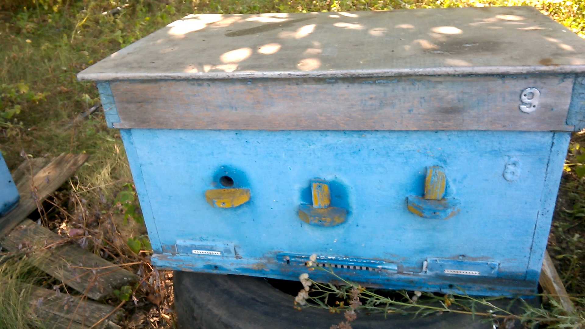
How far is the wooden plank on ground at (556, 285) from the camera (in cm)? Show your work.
Opposite edges: (544, 250), (573, 310)
True size ≈ 31.4 cm
Size in pixels = √((573 − 544)² + (310 − 250)²) = 67 px
Focal length ≈ 430 px
Distance = focal length × true size ÷ size in pixels = 430 × 31.4 ÷ 67 = 201.5 cm
